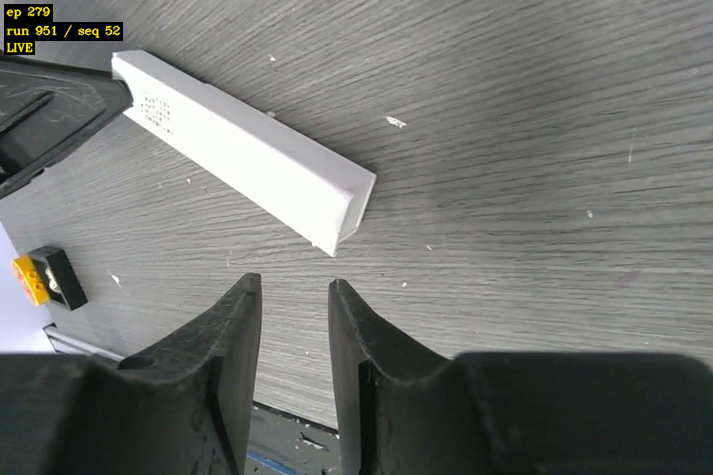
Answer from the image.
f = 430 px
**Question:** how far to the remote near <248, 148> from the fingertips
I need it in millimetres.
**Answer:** 64 mm.

